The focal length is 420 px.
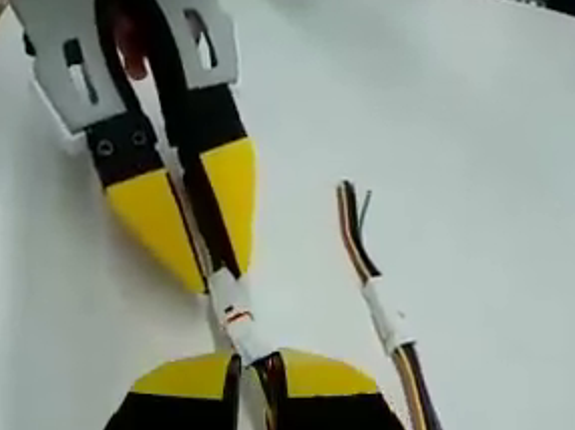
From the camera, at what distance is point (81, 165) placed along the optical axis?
21.0 centimetres

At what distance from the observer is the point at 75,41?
127 millimetres

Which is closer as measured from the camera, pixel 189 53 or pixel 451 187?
pixel 189 53

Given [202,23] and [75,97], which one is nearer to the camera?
[75,97]

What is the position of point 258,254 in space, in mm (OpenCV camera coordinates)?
(-13, 18, 189)

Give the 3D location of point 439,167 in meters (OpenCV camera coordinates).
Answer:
(0.096, -0.028, 0.256)

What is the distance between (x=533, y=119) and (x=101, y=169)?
0.356 meters

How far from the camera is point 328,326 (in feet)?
0.554

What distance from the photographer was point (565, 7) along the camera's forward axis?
124.84 inches

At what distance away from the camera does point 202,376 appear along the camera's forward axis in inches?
3.91

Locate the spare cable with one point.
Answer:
(387, 326)

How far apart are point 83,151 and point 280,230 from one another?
0.120 m

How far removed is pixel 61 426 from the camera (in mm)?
120

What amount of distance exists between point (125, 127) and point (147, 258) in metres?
0.065

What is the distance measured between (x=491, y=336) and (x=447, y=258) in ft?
0.155

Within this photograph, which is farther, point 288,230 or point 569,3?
point 569,3

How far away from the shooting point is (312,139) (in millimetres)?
256

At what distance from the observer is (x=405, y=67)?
1.167 feet
